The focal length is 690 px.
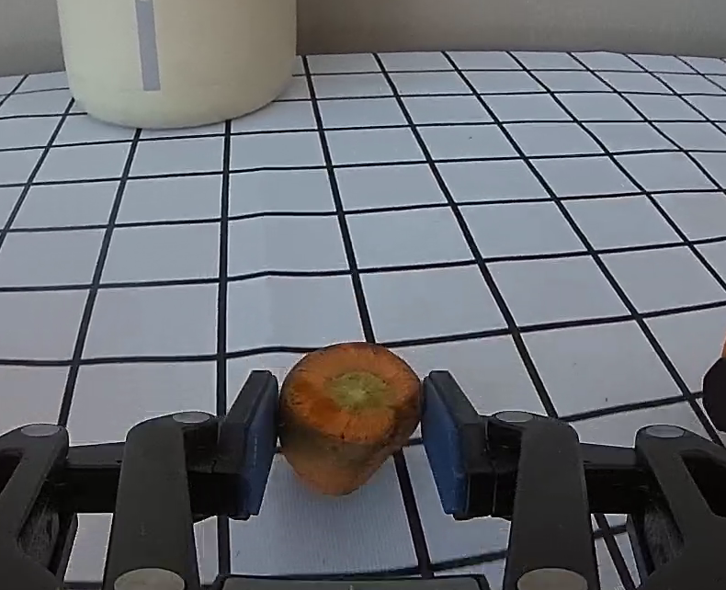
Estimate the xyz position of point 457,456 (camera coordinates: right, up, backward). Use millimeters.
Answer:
(15, -26, -108)

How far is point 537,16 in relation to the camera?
465 millimetres

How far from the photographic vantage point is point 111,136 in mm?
330

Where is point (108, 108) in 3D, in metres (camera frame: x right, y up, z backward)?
(-0.131, 0.094, -0.328)

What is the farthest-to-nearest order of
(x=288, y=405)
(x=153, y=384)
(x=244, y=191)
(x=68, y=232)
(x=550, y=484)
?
(x=244, y=191) → (x=68, y=232) → (x=153, y=384) → (x=288, y=405) → (x=550, y=484)

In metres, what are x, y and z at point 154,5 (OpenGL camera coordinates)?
(-0.098, 0.134, -0.291)

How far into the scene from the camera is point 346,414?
0.465ft

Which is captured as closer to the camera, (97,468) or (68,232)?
(97,468)

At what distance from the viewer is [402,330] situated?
22.3 cm

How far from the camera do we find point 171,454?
9.1 centimetres

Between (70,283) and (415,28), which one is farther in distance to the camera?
(415,28)

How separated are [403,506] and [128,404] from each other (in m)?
0.085

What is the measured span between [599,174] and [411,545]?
21.8 centimetres

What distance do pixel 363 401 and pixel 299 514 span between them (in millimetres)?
43

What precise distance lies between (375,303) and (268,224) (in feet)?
0.209

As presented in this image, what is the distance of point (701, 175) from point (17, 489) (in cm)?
33.2

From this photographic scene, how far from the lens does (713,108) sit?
38.8 centimetres

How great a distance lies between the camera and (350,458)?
142 mm

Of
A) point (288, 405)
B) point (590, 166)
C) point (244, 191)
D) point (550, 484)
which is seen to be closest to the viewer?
point (550, 484)

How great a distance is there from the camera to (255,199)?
0.935 feet

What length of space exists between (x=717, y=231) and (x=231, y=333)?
210mm

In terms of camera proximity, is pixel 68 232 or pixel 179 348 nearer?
pixel 179 348

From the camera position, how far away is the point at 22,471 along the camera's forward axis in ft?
0.266
